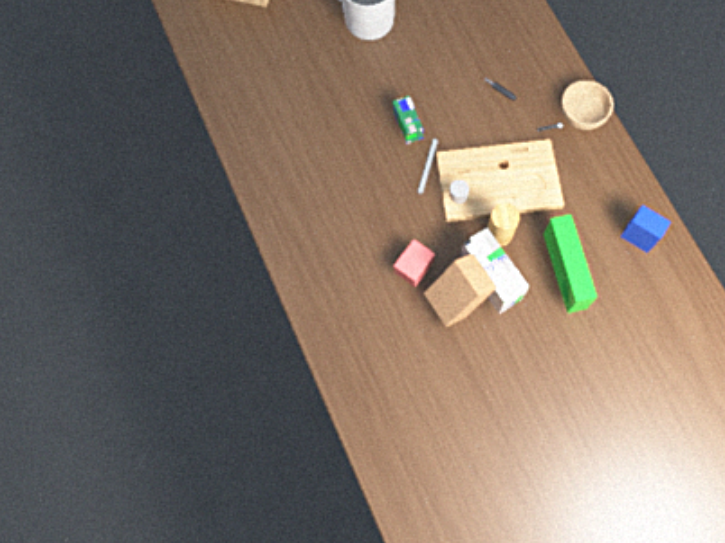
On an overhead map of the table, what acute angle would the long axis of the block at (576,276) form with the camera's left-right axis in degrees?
78 deg
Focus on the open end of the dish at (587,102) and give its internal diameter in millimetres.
64 mm
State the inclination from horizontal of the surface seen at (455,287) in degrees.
56 deg
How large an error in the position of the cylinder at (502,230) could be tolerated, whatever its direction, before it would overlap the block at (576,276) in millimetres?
41 mm
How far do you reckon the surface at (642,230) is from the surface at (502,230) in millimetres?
179 mm
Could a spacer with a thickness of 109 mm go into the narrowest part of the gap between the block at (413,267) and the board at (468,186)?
No
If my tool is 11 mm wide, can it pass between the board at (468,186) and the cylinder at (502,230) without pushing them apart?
No
